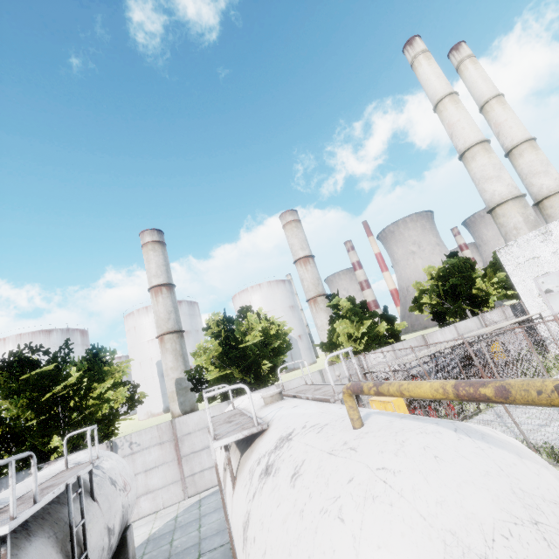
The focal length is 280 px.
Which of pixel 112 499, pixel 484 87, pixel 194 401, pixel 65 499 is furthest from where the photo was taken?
pixel 194 401

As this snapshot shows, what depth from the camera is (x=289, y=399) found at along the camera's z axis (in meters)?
6.75

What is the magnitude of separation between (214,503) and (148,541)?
2.72 m

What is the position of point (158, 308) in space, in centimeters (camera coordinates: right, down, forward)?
(-2608, 631, 6025)

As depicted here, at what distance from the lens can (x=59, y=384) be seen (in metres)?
13.2

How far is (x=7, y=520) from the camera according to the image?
397 cm

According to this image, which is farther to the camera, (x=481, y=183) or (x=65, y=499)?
(x=481, y=183)

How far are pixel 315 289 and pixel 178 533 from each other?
6119 cm

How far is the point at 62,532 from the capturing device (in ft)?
16.9

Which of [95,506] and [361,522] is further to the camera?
[95,506]

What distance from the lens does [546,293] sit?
65.5 feet

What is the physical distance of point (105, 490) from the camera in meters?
7.34

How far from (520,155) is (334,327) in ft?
88.7

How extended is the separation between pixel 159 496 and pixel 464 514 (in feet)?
53.8

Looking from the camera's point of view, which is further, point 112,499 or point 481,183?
point 481,183

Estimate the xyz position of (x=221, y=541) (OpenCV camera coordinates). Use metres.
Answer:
(-1.94, 8.72, 9.31)

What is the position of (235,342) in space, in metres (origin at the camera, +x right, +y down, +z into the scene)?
(-3.14, 4.51, 19.89)

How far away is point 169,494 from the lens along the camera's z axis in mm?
13719

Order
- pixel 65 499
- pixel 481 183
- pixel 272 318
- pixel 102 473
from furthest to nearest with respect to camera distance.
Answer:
1. pixel 481 183
2. pixel 272 318
3. pixel 102 473
4. pixel 65 499

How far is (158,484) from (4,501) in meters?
10.3

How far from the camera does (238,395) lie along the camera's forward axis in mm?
20891

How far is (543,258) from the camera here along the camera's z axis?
17.8 meters

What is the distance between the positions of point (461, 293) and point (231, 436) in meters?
27.4
